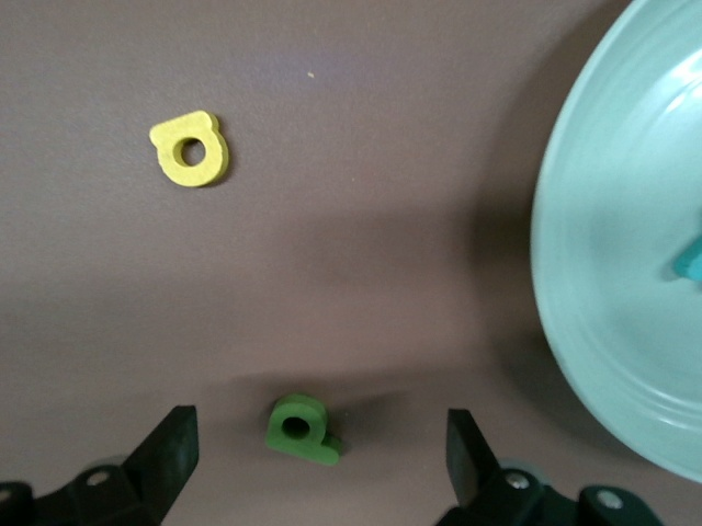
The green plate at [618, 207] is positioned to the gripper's right.
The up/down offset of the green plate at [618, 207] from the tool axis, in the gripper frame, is 8.1 centimetres up.
